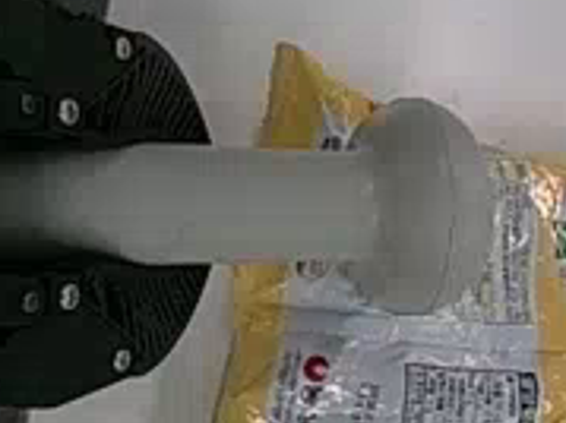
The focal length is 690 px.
Looking at this photo, is pixel (466, 118) farther from the camera than pixel (498, 314)? Return a boolean.
True
From this vantage point, how far off is pixel (387, 86) in inches?
13
Between pixel (289, 124) and pixel (377, 48), which is further from where the shot was taken?
pixel (377, 48)
What's the depth of pixel (232, 1) in this frame in inches?
12
From where this photo was taken, how far away is pixel (324, 143) in inches?
10
In the actual world, pixel (377, 48) is how far from pixel (289, 124) in inches?
3
